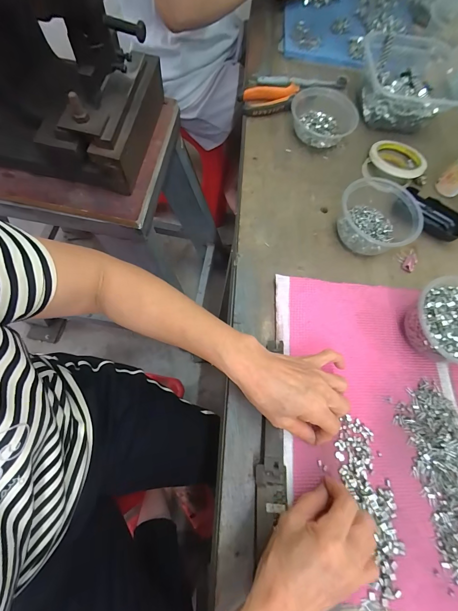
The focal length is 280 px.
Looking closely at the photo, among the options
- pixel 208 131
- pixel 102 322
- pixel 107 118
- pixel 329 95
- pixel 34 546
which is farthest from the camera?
pixel 102 322

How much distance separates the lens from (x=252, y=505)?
311mm

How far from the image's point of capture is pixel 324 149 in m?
0.503

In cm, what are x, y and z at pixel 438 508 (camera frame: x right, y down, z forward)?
(23.8, 23.0, 31.7)

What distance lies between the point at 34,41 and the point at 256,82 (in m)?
0.377

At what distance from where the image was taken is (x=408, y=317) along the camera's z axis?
14.37 inches

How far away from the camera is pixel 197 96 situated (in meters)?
0.743

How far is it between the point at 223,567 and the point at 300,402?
19.3 centimetres

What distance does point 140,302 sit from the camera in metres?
0.306

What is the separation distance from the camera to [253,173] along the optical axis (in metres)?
0.469

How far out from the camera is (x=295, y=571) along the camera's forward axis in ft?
0.758

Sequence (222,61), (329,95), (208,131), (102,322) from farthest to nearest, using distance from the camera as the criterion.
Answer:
1. (102,322)
2. (208,131)
3. (222,61)
4. (329,95)

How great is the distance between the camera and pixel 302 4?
621mm

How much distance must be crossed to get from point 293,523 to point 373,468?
0.128 meters

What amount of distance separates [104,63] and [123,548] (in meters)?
0.719

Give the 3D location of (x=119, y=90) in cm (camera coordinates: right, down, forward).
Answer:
(-16.5, -32.5, 42.3)

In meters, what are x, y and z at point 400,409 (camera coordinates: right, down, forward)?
(0.216, 0.131, 0.353)

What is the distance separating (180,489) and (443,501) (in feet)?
2.311

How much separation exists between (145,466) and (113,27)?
2.160 feet

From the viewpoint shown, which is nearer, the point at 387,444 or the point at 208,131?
the point at 387,444

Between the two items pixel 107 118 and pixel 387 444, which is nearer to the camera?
pixel 387 444

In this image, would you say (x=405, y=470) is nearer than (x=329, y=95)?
Yes

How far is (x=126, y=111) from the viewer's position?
418 millimetres
